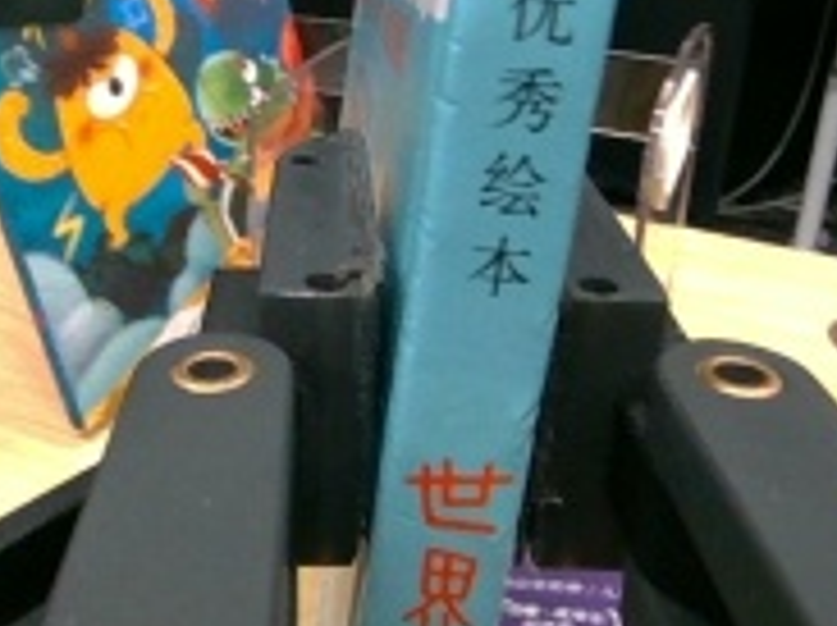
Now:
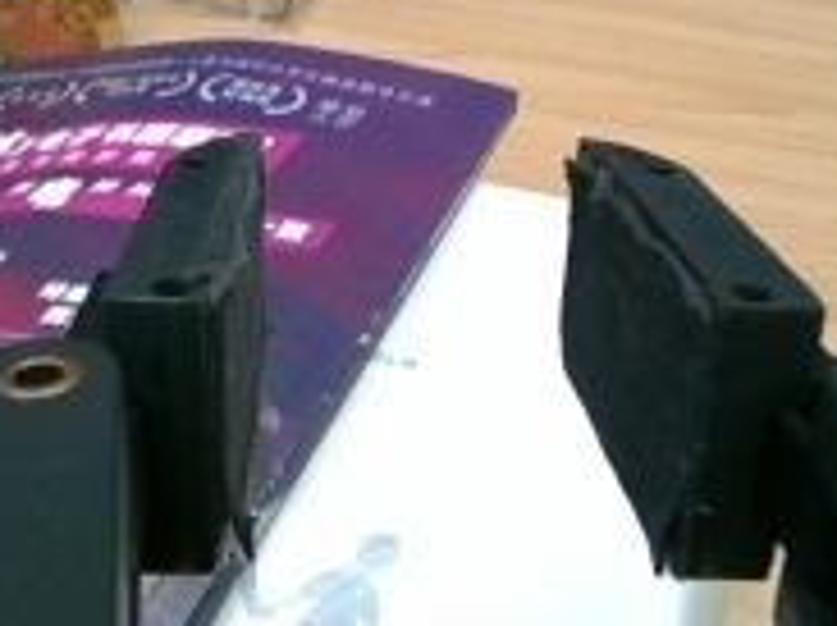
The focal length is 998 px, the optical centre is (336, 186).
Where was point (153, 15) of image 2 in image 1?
hidden
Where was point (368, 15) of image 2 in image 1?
hidden
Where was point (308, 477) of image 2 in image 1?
out of view
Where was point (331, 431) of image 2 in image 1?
out of view
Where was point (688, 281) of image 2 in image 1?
on the gripper
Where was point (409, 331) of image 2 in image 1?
out of view
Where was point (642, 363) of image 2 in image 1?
on the gripper
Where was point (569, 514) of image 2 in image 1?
out of view
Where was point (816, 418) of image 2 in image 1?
on the gripper
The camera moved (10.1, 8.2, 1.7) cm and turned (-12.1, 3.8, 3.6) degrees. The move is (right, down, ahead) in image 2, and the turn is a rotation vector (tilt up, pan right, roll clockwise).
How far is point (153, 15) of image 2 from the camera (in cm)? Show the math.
Same point in image 1: hidden, so can't triangulate
Estimated depth ≈ 40.1 cm
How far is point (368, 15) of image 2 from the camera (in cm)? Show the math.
Same point in image 1: hidden, so can't triangulate
Estimated depth ≈ 39.3 cm
